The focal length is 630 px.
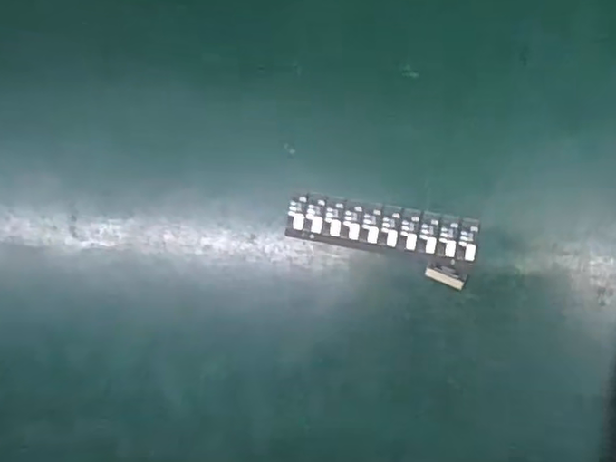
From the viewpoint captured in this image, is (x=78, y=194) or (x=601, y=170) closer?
(x=601, y=170)

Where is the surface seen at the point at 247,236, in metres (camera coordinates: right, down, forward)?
(-0.029, 0.003, 0.348)

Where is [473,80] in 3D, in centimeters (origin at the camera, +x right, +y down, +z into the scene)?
(8.8, -7.9, 32.3)

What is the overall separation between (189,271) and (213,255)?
0.016m

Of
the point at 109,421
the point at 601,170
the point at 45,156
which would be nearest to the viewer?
the point at 601,170

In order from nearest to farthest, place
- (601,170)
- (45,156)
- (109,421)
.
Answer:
(601,170)
(109,421)
(45,156)

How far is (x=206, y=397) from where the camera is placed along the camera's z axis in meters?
0.341

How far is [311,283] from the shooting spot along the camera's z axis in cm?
33.4

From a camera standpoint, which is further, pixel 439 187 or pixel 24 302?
pixel 24 302

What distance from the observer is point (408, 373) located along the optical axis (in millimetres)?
310

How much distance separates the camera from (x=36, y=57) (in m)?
0.391

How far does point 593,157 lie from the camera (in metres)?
0.302

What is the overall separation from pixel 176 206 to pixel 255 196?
0.046m

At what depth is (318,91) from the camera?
0.339 m

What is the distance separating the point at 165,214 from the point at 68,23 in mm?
124

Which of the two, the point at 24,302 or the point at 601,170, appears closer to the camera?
the point at 601,170

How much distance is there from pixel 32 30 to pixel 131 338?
0.186m

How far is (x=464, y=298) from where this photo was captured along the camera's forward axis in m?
0.308

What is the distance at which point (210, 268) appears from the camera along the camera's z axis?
35.2 cm

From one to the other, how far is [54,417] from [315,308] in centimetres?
15.3

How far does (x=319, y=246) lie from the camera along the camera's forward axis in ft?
1.105

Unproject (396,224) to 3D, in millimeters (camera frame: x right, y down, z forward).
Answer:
(47, -3, 324)

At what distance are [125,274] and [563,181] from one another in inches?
9.41
